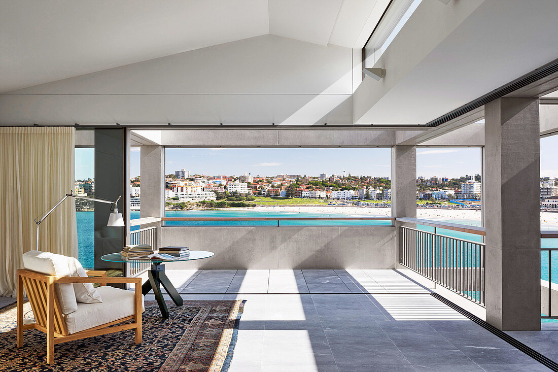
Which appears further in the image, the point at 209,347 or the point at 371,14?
the point at 371,14

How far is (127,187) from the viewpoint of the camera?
5.09 meters

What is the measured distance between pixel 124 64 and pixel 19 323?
3267 mm

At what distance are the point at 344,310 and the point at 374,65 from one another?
2.79 metres

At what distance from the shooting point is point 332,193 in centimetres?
761

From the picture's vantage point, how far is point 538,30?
86.0 inches

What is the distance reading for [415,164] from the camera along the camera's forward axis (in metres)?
6.80

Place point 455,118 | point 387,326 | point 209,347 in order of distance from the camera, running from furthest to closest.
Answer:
point 455,118 → point 387,326 → point 209,347

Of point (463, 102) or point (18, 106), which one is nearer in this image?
point (463, 102)

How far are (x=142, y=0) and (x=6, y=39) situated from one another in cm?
143

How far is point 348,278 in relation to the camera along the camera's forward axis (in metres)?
5.91

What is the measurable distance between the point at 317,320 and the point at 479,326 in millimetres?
1611

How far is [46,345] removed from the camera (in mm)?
3141

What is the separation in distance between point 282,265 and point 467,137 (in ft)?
12.9

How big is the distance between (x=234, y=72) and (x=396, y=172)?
11.5 ft

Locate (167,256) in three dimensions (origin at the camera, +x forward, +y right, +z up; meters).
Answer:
(4.10, -1.23, -0.77)

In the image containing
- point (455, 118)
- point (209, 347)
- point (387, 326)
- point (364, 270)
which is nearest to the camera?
point (209, 347)

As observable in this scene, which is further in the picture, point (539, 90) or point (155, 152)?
point (155, 152)

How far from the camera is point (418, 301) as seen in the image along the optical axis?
15.3 feet

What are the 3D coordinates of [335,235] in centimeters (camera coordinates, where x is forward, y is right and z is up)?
(671, 101, -88)

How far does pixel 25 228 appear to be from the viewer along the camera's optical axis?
492 cm

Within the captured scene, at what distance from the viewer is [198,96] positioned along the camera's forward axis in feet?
16.4

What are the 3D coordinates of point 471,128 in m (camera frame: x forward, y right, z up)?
(6.50, 3.34, 1.00)
